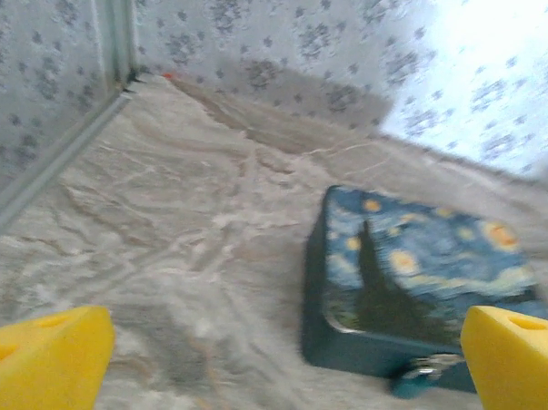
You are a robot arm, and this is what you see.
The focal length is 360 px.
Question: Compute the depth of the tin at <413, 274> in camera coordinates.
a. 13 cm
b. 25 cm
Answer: b

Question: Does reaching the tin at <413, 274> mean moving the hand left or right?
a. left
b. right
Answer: b

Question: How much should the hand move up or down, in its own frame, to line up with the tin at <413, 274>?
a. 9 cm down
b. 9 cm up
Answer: a

